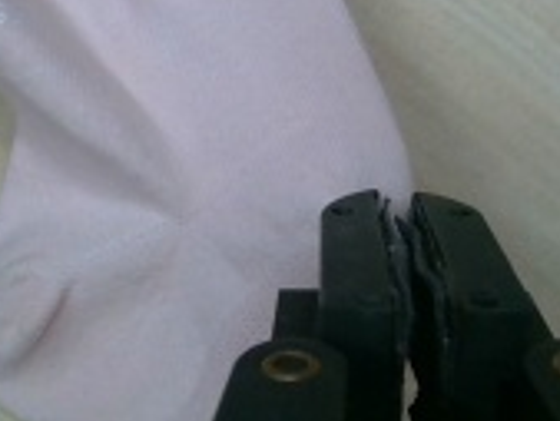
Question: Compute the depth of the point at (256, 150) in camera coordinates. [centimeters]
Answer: It's 12 cm away.

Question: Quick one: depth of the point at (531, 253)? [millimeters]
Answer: About 129 mm from the camera.

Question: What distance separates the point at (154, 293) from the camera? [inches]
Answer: Maybe 5 in.

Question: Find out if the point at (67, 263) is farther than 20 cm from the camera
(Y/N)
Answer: N

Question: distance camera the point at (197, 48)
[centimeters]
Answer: Close to 12 cm.

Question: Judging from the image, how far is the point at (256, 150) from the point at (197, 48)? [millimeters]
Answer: Somewhere around 21 mm.

